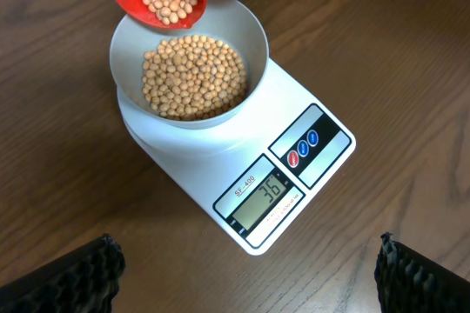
[request] Forward distance along the gripper's pointing direction, fingertips to the scale seen at <252, 165>?
[A] 7.8 cm
[B] 15.7 cm
[C] 1.9 cm
[D] 3.8 cm
[reply] B
[request] Needed: the hand-frame displacement taking the fingertips to the bowl seen at <229, 23>.
[A] 2.0 cm to the right, then 6.9 cm up, then 20.2 cm forward
[B] 2.0 cm to the right, then 6.9 cm down, then 20.2 cm forward
[C] 2.0 cm to the left, then 6.9 cm down, then 20.2 cm forward
[D] 2.0 cm to the left, then 6.9 cm up, then 20.2 cm forward
[reply] D
[request] If the hand keeps moving straight where it points, how far until the fingertips are level with the blue round button seen at <312, 137>?
[A] 18.2 cm
[B] 11.7 cm
[reply] A
[request] Compute the lateral displacement of the blue round button seen at <312, 137> from the center of the fingertips.
[A] 5.8 cm to the right
[B] 5.8 cm to the left
[reply] A
